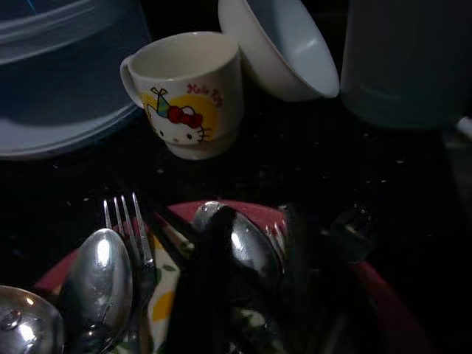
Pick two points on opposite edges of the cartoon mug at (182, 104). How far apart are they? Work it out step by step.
Physical size ≈ 11.2 cm
Edges: (178, 34), (186, 158)
Size in pixels = √((186 - 178)² + (158 - 34)²) = 124 px
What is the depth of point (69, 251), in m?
0.213
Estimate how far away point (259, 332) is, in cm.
13.4
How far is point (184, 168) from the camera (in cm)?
26.4
